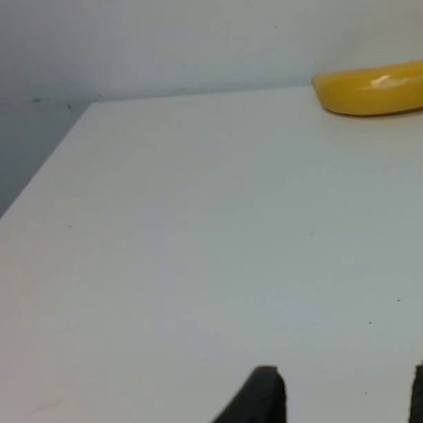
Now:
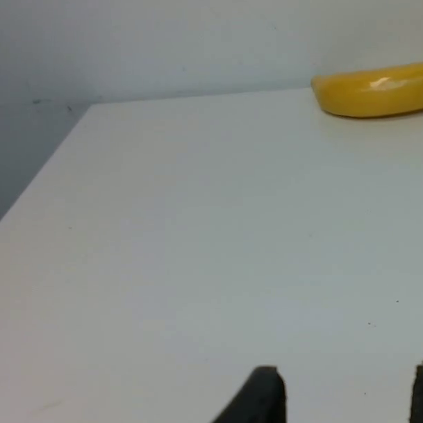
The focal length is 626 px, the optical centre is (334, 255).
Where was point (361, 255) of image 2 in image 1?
[362, 255]
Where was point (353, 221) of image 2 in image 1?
[353, 220]
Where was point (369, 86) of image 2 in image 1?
[370, 84]
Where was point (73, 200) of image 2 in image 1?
[72, 199]
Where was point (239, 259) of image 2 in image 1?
[240, 258]
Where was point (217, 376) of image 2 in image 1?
[217, 375]
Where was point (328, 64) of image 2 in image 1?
[329, 62]
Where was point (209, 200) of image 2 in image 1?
[209, 199]
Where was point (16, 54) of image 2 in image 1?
[15, 52]
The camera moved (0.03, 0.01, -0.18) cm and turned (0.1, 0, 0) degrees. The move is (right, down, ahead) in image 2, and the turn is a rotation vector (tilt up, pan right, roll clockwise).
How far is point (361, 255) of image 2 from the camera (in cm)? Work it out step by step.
In image 1: (362, 255)
Lens distortion: small
Corrected for the turn = (362, 255) rotated by (-0.1, 0, 0) degrees = (362, 256)
Disparity in x = 362 - 361 = 1 px, too small to triangulate
Depth by eye ≈ 36.6 cm
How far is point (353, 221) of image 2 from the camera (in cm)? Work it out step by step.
In image 1: (353, 220)
Lens distortion: small
Corrected for the turn = (353, 220) rotated by (-0.1, 0, 0) degrees = (353, 221)
Disparity in x = 353 - 353 = 0 px, too small to triangulate
Depth by eye ≈ 39.3 cm
